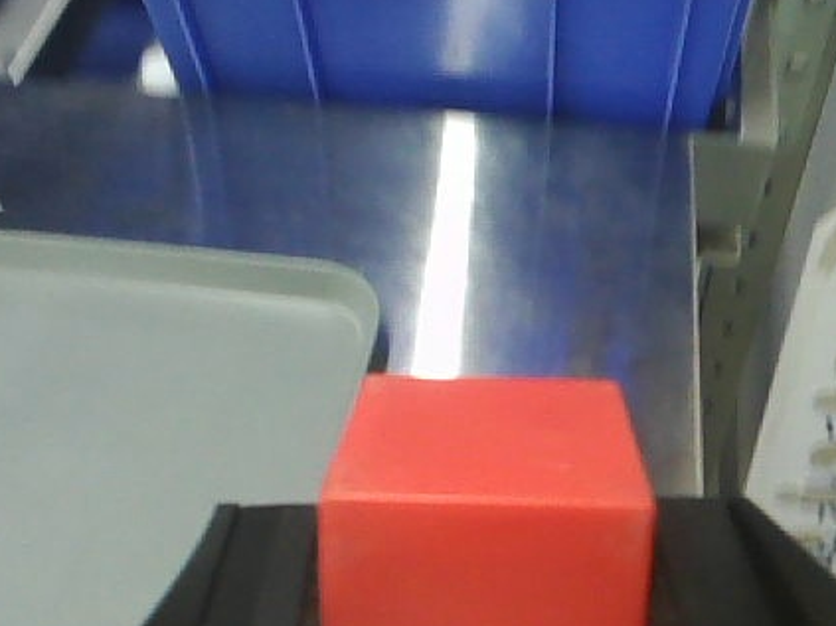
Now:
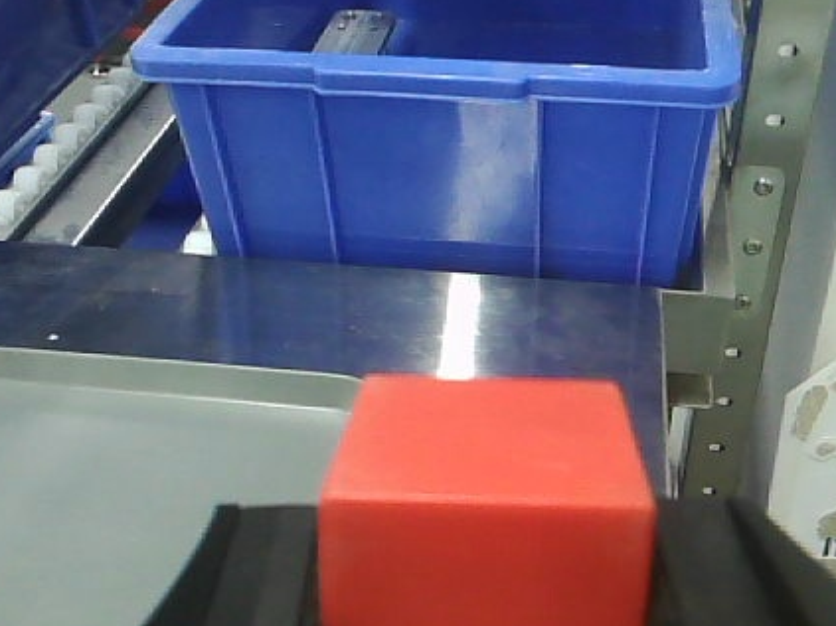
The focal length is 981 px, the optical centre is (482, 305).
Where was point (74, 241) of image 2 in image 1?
[13, 71]
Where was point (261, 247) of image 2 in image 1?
[229, 78]
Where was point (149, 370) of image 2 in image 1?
[103, 250]
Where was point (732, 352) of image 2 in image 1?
[763, 190]
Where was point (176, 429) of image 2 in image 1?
[139, 323]
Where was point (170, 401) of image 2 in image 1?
[131, 287]
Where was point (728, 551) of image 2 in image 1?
on the gripper
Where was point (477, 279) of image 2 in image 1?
[479, 123]
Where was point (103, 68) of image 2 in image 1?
out of view
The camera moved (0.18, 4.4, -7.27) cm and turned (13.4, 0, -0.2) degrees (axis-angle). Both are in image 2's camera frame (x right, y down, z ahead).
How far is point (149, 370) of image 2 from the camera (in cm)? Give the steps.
Match in image 1: (103, 250)
Lens distortion: small
Corrected for the turn = (103, 250) rotated by (-13.4, 0, 0.2) degrees = (97, 480)
Shift in y = 480 - 370 = 110 px
Pixels from centre = 480 - 305 = 175 px
Depth = (focal length * move down - pixels from centre * move ahead) / shift = (981 * 4.4 - 175 * (-7.27)) / 110 = (4316.4 - (-1272.25)) / 110 = 5588.65 / 110 = 50.8 cm
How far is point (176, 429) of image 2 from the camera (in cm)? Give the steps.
Match in image 1: (139, 323)
Lens distortion: small
Corrected for the turn = (139, 323) rotated by (-13.4, 0, 0.2) degrees = (127, 557)
Shift in y = 557 - 429 = 128 px
Pixels from centre = 557 - 305 = 252 px
Depth = (focal length * move down - pixels from centre * move ahead) / shift = (981 * 4.4 - 252 * (-7.27)) / 128 = (4316.4 - (-1832.04)) / 128 = 6148.44 / 128 = 48.0 cm
